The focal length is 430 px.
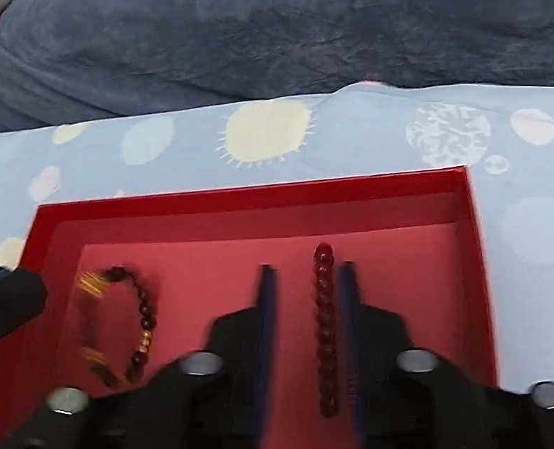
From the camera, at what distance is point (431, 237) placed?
0.210 meters

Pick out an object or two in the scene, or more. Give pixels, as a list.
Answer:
- shallow red cardboard box (472,262)
- red beaded bracelet (324,326)

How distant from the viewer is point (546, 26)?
525 millimetres

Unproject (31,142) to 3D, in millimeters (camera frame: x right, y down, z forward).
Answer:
(-239, -72, 370)

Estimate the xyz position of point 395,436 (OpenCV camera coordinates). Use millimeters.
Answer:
(21, 39, 71)

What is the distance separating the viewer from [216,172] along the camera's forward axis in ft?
0.915

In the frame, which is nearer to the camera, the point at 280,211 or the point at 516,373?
the point at 516,373

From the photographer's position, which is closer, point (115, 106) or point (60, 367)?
point (60, 367)

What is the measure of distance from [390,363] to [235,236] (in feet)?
0.533

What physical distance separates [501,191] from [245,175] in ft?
0.498

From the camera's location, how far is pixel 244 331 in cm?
9.6

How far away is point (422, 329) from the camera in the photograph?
191 millimetres

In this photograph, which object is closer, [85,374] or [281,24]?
[85,374]

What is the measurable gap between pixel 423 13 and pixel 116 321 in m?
0.579

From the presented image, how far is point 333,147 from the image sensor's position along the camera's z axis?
10.26 inches

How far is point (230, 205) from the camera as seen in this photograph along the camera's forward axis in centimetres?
21.5

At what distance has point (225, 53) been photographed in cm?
69.6

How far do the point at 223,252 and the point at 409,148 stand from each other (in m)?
0.123
